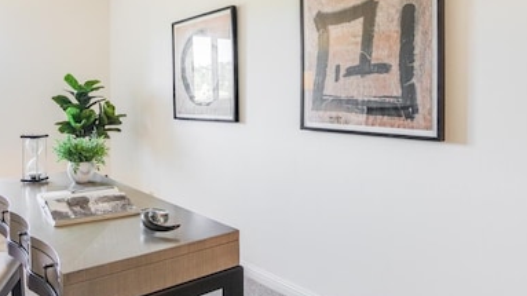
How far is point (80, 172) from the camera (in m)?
2.123
